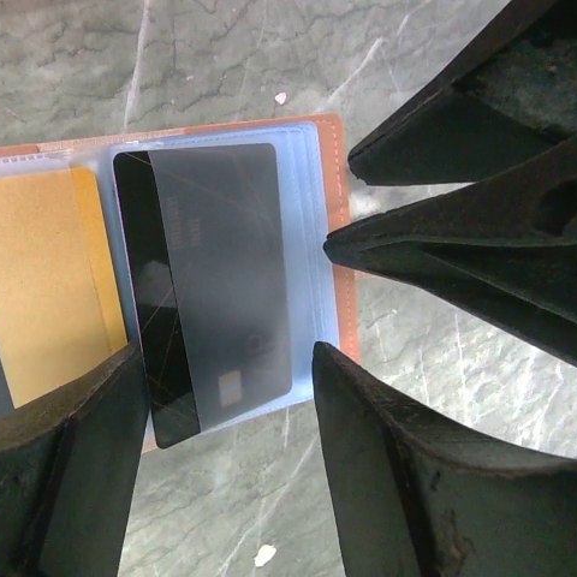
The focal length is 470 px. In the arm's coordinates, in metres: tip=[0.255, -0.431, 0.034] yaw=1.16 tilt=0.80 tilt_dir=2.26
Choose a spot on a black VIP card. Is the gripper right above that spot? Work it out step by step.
Black VIP card: at (201, 207)
Going straight down, the gripper lands at: (233, 346)
Error right in the picture ≈ -0.010 m
Error up in the picture ≈ 0.045 m
Picture right, in the arm's axes = (cos(yaw), sin(yaw)) = (cos(1.16), sin(1.16)) = (0.399, 0.917)
Picture up, in the arm's axes = (-sin(yaw), cos(yaw)) = (-0.917, 0.399)
Move = error right * picture right + error up * picture up = -0.010 * (0.399, 0.917) + 0.045 * (-0.917, 0.399) = (-0.045, 0.009) m
New position = tip + move = (0.255, -0.431) + (-0.045, 0.009) = (0.210, -0.422) m
Distance to move = sqrt((-0.045)^2 + 0.009^2) = 0.046 m
Lined up (within 0.02 m)? 0.046 >= 0.02, so no
